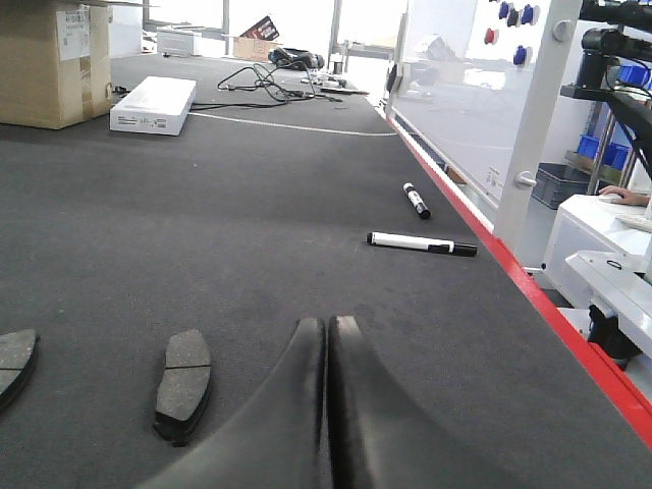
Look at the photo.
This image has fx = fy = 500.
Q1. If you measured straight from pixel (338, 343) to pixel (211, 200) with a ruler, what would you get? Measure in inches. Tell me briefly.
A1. 27.0 in

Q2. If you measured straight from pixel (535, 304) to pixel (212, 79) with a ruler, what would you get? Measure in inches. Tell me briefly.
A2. 74.3 in

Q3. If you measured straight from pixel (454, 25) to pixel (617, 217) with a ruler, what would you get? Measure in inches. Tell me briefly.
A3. 53.7 in

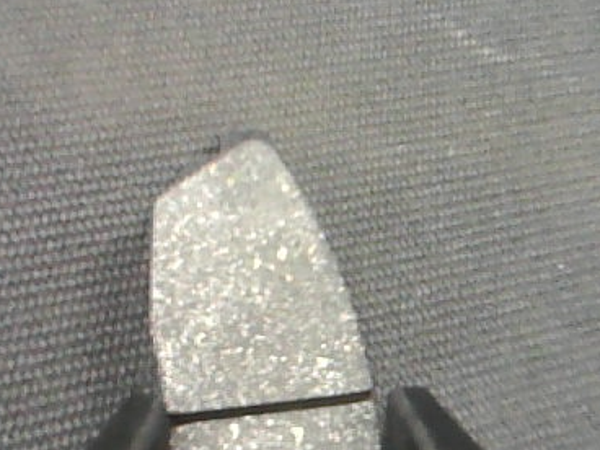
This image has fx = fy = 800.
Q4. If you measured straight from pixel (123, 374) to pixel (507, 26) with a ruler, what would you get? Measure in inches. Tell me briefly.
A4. 4.8 in

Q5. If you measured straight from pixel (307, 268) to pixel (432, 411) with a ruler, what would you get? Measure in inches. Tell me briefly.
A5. 1.6 in

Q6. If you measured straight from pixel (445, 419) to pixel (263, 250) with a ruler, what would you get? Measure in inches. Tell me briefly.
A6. 1.9 in

